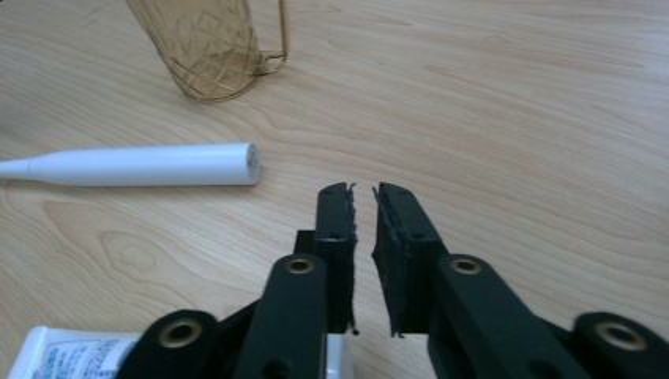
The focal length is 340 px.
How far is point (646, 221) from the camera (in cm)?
17.7
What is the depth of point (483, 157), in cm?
21.2
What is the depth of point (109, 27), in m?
0.357
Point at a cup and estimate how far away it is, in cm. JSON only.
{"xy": [201, 30], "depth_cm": 22.7}
